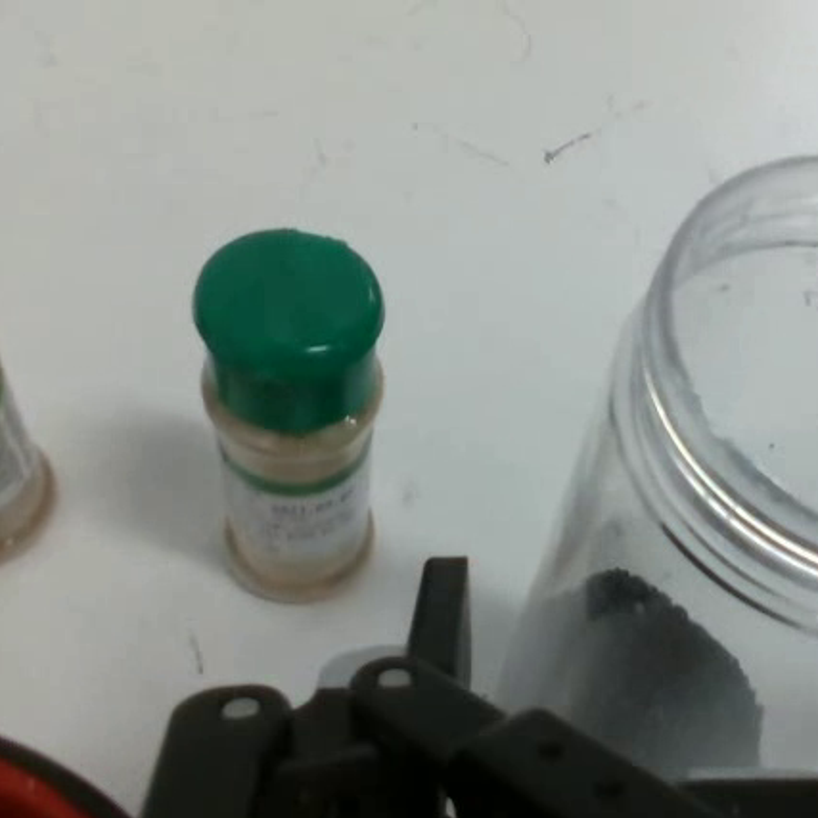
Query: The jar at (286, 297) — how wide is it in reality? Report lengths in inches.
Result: around 1.3 inches
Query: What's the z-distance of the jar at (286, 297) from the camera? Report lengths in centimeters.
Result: around 22.2 centimeters
